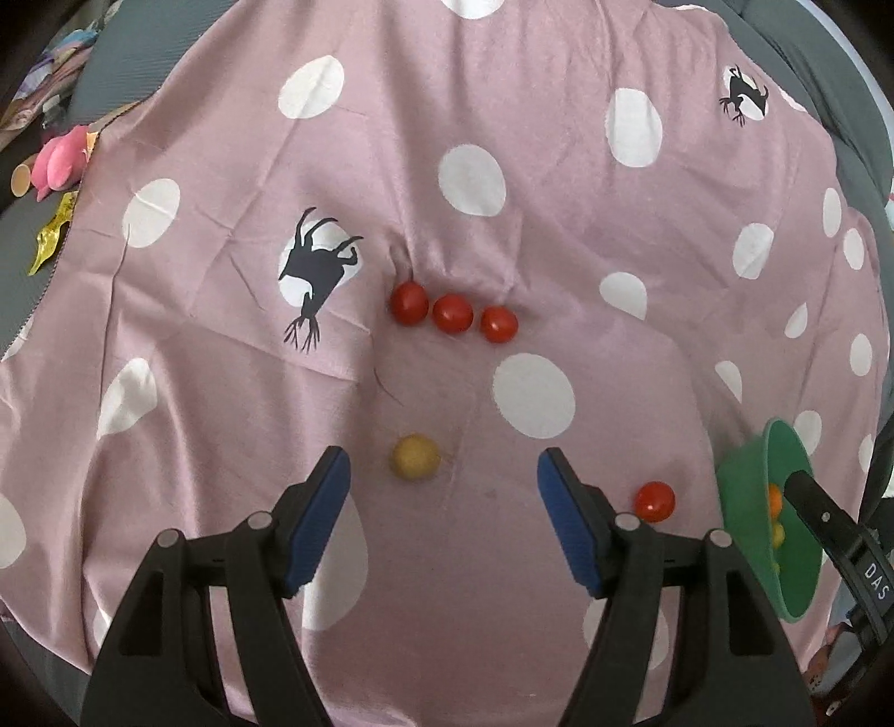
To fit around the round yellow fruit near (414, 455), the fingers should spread 0.026 meters.
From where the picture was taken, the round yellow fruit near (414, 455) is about 0.174 meters away.
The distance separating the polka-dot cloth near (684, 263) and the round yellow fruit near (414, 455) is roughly 0.326 meters.
